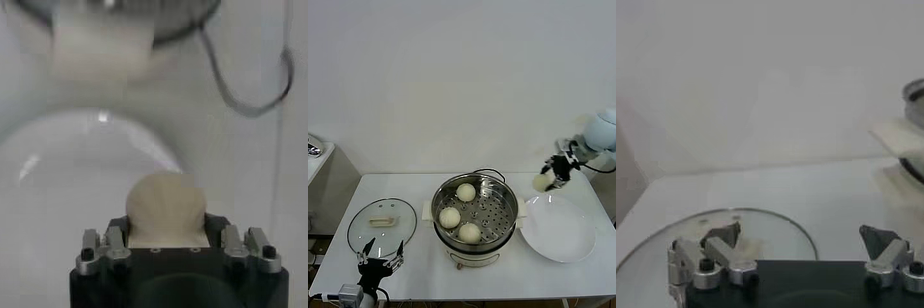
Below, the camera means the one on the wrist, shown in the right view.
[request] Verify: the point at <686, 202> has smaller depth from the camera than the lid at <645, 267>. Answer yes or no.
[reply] No.
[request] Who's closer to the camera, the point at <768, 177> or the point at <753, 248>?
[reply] The point at <753, 248>.
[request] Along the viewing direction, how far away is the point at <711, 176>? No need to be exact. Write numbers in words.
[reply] Seven hundred two millimetres.
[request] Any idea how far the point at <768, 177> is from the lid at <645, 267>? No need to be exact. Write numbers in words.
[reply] Two hundred eighty-eight millimetres.
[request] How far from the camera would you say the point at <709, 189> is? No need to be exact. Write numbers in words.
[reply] Six hundred fifty-four millimetres.
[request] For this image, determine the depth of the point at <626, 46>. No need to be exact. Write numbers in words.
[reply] Six hundred thirty-eight millimetres.
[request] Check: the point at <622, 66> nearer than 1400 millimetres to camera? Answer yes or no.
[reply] Yes.
